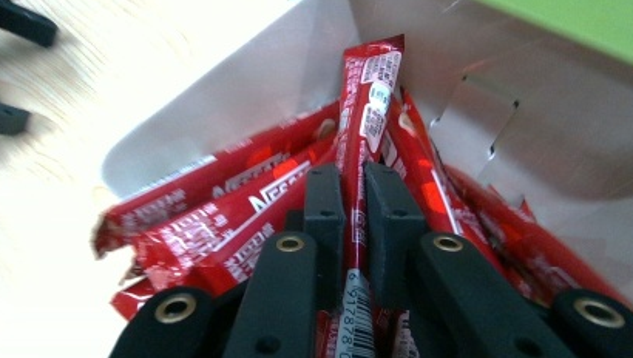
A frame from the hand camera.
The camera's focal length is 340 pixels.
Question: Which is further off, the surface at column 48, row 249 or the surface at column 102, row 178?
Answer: Farther: the surface at column 48, row 249

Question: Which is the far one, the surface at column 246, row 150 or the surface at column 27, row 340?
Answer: The surface at column 27, row 340 is deeper.

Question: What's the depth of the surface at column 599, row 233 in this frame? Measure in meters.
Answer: I'd estimate 0.137 m.

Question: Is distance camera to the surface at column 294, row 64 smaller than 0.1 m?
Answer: Nope

